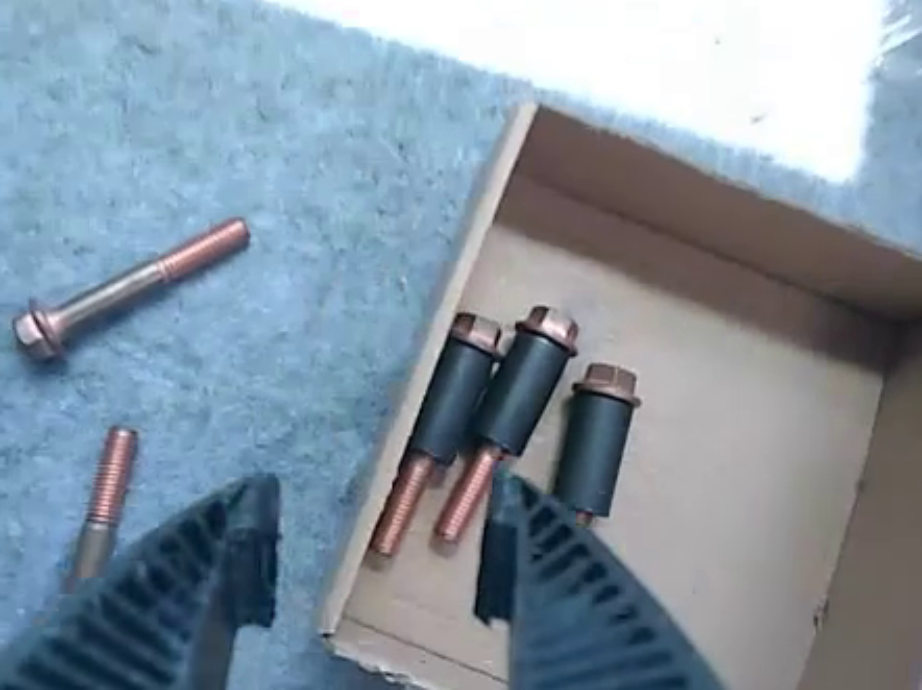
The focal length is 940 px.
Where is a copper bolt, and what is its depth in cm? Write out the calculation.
Pixel: (44, 328)
Edge pixels: (16, 340), (244, 247)
Size in the image = sqrt((244 - 16)^2 + (340 - 247)^2) = 246 px
Actual size ≈ 7.4 cm
Distance from the camera = focal length * actual size / size in the image = 940 * 7.4 / 246 = 28.3 cm
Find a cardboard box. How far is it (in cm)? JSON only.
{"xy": [799, 503], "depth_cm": 29.7}
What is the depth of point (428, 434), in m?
0.275
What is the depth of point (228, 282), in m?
0.297
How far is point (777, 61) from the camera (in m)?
0.321
